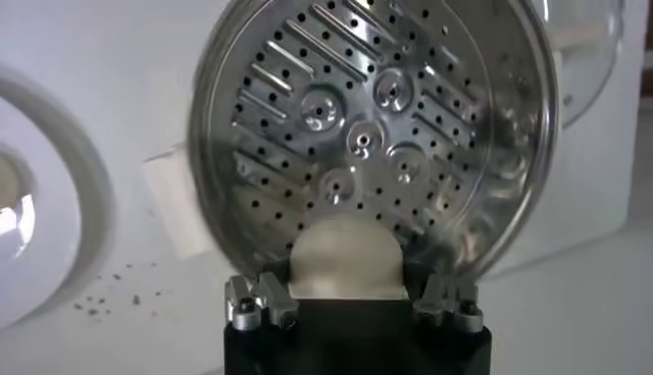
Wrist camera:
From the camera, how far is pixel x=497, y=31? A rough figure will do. About 28 cm
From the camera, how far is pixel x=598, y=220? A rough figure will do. About 63 cm
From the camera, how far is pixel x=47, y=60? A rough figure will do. About 36 cm
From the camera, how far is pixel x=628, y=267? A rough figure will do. About 55 cm
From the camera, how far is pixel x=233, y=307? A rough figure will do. About 15 cm
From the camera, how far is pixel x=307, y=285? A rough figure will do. About 23 cm
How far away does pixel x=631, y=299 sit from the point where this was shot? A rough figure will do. About 49 cm
